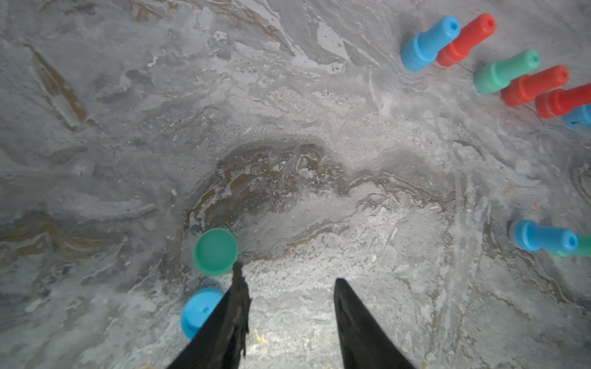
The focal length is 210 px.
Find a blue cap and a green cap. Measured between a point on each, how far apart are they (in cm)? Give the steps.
Blue cap: pixel (199, 311), depth ≈ 12.2 cm
Green cap: pixel (214, 251), depth ≈ 12.8 cm
Difference across the image ≈ 3.1 cm
Depth difference = 12.8 - 12.2 = 0.6 cm
Total distance = √(difference across the image² + depth difference²) = √(3.1² + 0.6²) = 3.2 cm
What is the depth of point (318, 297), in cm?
14.7
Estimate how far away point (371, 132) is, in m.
0.173
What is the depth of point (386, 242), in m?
0.165
